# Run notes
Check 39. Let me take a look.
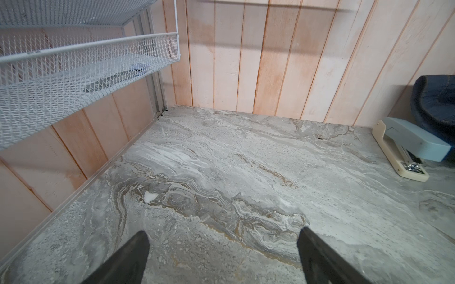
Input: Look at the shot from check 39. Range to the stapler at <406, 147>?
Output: 11.3 inches.
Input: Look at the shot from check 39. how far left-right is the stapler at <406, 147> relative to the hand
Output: Right 13.1 inches.
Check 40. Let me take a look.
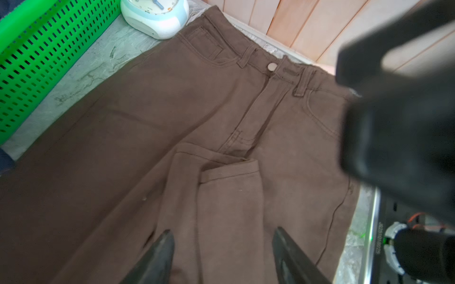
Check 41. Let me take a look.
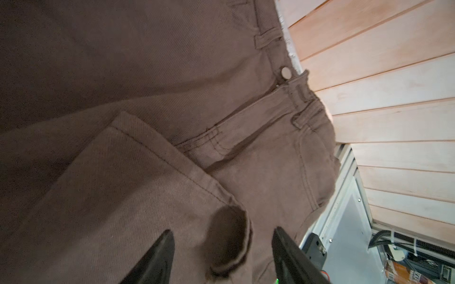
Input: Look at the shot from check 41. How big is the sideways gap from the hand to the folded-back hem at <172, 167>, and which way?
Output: Left 1.6 inches.
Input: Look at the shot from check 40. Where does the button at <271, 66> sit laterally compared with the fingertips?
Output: Right 3.6 inches.
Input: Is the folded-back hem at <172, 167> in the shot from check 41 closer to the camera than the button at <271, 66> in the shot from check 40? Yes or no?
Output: Yes.
